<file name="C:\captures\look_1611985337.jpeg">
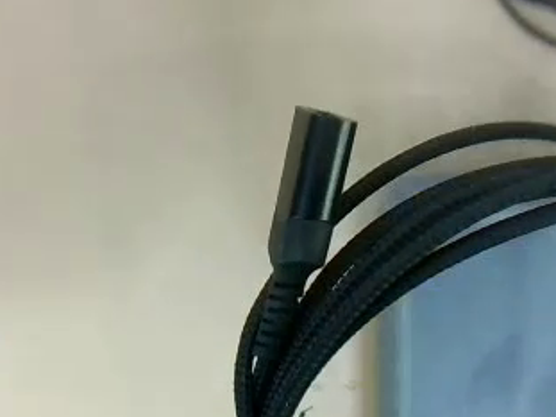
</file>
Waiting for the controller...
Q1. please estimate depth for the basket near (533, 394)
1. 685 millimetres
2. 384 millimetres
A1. 2

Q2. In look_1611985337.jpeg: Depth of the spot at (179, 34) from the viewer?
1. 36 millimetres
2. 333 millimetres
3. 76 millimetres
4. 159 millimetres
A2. 2

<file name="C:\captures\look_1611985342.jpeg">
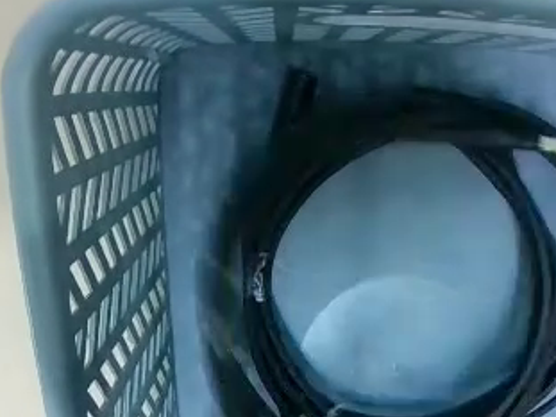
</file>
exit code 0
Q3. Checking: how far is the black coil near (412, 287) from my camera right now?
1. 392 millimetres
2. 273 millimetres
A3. 2

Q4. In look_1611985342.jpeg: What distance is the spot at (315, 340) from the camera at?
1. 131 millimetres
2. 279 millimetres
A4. 2

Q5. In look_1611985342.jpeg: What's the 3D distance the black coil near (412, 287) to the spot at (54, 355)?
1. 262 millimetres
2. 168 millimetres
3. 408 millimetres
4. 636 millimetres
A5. 2

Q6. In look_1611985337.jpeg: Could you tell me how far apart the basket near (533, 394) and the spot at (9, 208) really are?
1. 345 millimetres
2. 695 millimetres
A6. 1

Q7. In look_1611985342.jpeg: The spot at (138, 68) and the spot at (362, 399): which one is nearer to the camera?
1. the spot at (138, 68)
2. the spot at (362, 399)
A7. 1

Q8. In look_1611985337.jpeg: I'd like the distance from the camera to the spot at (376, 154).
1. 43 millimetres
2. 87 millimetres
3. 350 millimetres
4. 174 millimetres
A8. 3

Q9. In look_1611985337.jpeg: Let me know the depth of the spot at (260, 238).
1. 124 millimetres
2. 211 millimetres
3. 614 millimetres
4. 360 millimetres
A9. 4

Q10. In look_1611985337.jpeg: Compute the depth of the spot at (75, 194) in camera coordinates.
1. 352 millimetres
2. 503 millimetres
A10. 1

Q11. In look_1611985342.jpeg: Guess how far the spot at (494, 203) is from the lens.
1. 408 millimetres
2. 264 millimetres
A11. 2

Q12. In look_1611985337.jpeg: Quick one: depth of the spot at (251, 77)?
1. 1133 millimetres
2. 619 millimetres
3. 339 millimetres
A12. 3

